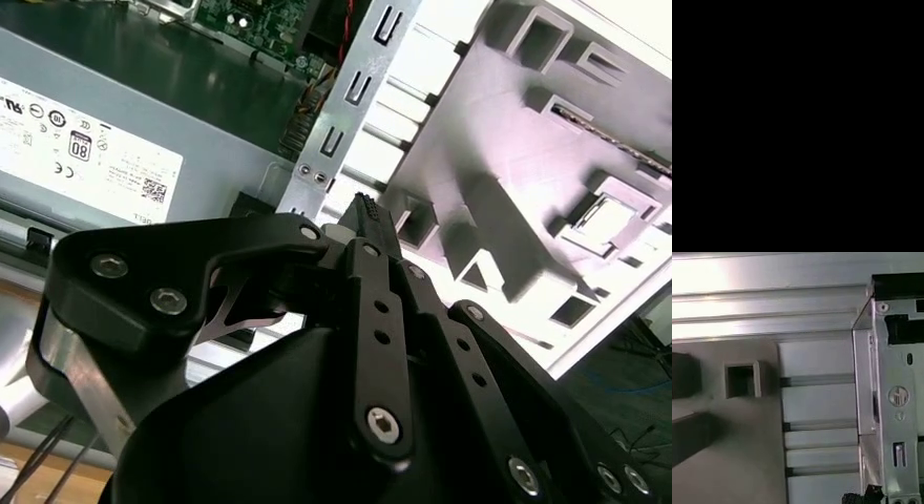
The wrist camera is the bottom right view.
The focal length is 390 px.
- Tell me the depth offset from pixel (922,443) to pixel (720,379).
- 16.5 cm
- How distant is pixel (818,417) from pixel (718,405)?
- 8.9 cm
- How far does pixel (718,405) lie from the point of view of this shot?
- 35.4 cm
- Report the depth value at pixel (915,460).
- 17.8 cm
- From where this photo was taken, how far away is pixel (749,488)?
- 35.4 cm
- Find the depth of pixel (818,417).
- 35.3 cm
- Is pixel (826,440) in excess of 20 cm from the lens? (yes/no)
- yes
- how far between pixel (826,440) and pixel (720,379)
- 10.8 cm
